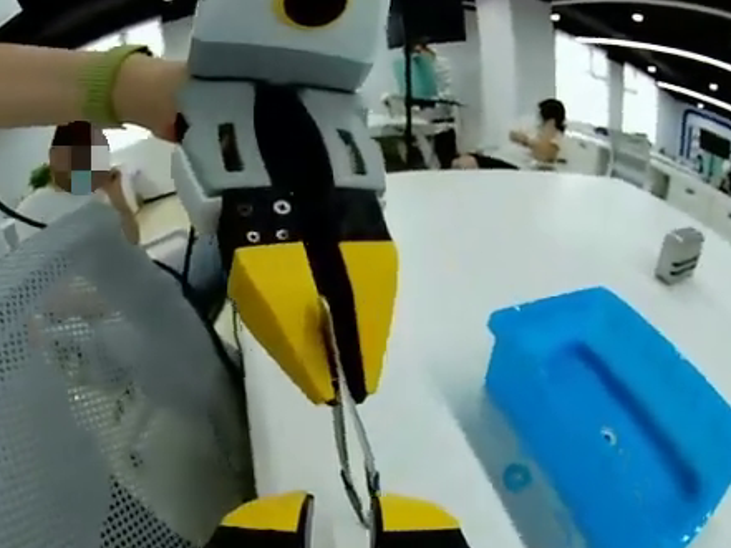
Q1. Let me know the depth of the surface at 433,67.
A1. 165.6cm

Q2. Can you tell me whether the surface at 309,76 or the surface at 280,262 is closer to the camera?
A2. the surface at 280,262

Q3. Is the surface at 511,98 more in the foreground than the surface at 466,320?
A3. nope

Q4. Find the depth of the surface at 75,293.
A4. 13.0cm

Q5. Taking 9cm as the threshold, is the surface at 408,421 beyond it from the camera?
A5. yep

